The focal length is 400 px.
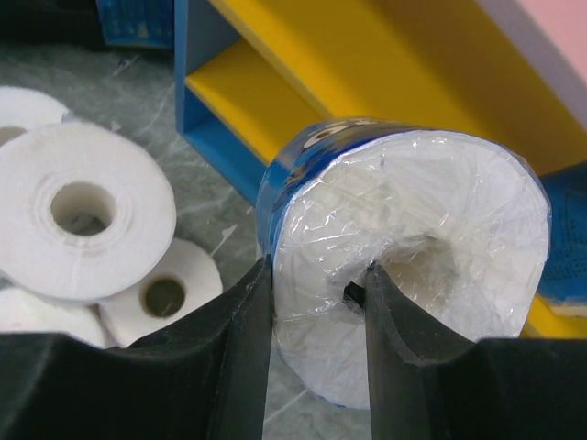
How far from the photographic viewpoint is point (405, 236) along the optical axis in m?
0.13

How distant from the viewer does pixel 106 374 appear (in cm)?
4.5

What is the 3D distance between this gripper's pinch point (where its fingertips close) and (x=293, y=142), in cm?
6.6

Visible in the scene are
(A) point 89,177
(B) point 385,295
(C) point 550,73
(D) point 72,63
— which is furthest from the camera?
(D) point 72,63

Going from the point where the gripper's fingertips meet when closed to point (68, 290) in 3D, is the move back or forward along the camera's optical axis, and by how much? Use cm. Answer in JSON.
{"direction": "forward", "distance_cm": 10.3}

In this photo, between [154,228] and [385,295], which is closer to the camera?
[385,295]

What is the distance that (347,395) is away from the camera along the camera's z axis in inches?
5.72

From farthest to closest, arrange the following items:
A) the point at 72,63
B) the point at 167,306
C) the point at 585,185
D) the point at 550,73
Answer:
the point at 72,63, the point at 167,306, the point at 585,185, the point at 550,73

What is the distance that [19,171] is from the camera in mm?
252

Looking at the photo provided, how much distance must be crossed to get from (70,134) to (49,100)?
0.413ft

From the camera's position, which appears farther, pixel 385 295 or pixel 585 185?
pixel 585 185

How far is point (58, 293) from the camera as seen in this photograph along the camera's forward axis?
0.25 m

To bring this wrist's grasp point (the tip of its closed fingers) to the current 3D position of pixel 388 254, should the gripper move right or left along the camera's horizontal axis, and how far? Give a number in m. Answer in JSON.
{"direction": "right", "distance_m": 0.022}

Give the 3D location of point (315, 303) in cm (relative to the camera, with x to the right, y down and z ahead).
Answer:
(0.8, 2.8, 13.4)

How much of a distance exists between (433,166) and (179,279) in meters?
0.29

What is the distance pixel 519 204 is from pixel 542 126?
0.21 m

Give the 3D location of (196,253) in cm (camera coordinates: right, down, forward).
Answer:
(-8.9, 3.1, 38.2)

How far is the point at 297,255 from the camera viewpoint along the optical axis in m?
0.13

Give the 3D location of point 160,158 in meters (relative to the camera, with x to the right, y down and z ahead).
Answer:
(-0.157, -0.074, 0.492)

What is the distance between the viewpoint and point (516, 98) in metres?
0.30

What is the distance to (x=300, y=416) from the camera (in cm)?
47.5

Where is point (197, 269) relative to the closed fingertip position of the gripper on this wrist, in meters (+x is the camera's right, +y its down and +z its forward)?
(-0.098, 0.028, 0.230)

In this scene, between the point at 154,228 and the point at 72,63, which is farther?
the point at 72,63

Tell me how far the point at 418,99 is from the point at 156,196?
0.636ft

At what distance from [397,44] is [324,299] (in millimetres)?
216

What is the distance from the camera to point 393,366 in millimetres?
69

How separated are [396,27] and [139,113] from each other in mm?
337
